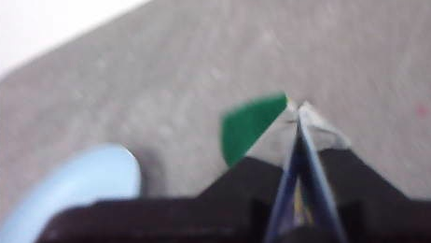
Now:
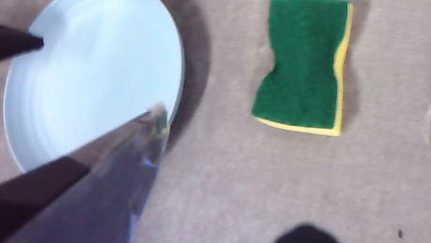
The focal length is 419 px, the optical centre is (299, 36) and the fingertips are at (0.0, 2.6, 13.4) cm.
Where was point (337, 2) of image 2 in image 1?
[277, 98]
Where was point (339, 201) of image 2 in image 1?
out of view
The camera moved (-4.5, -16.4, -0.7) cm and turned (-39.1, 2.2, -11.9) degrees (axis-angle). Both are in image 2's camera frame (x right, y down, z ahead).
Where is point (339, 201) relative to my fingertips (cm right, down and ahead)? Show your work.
Same point in image 1: out of view, so can't triangulate
Estimated depth ≈ 30.8 cm
Right of the camera = (x - centre x) · depth / focal length = (339 - 299) · 30.8 / 419 = 2.9 cm
Down from the camera = (y - centre y) · depth / focal length = (201 - 36) · 30.8 / 419 = 12.1 cm
From the fingertips = (right, down, depth) - fingertips = (2.9, 12.1, 30.8) - (0.0, 2.6, 13.4) = (2.9, 9.5, 17.4) cm
Between the fingers? no
